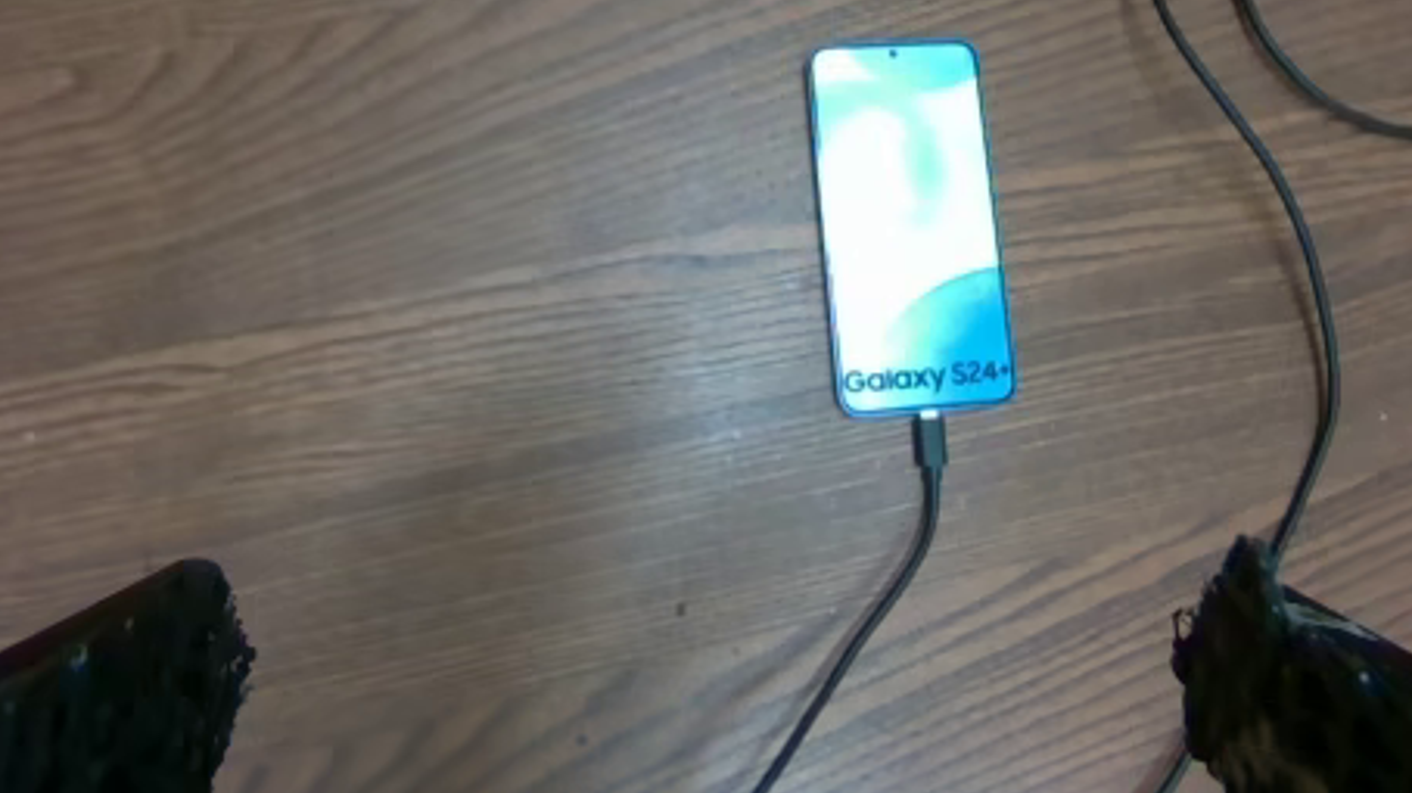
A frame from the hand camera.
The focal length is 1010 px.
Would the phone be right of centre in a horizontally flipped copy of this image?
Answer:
No
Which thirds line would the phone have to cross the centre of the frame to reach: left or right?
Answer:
Left
